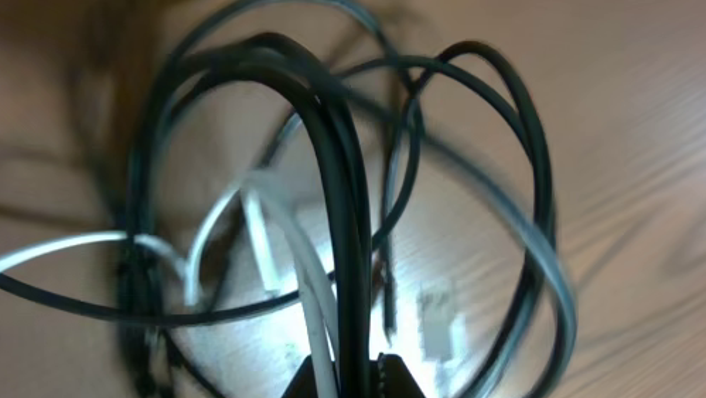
Estimate, in the real 3D scene, the distance from the surface at <542, 221> to the surface at <655, 196>.
=> 82 mm
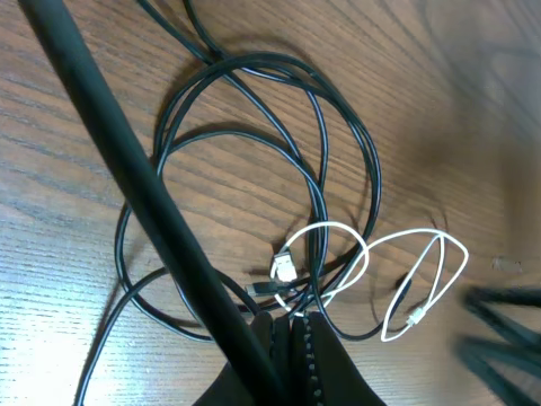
Estimate, in the real 3D scene, the distance from the surface at <531, 67> to the surface at <307, 53>.
=> 304 mm
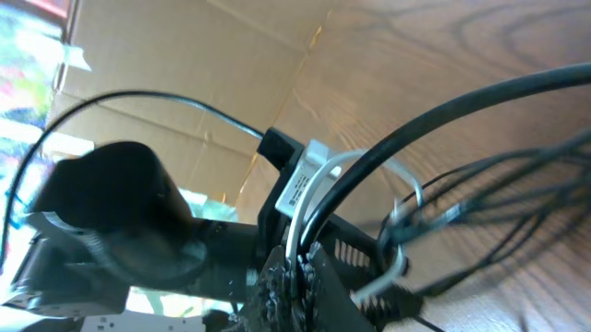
Estimate, in the real 3D scene, the distance from the surface at <588, 148> to the surface at <429, 278>.
=> 205 mm
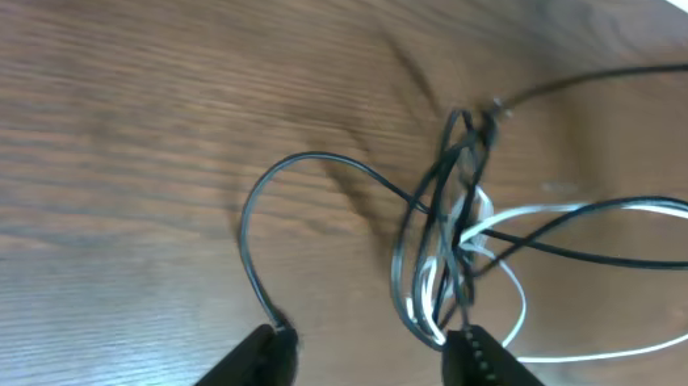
Estimate, in the real 3D scene, the distance from the surface at <481, 314> to the surface at <166, 121>.
=> 363 mm
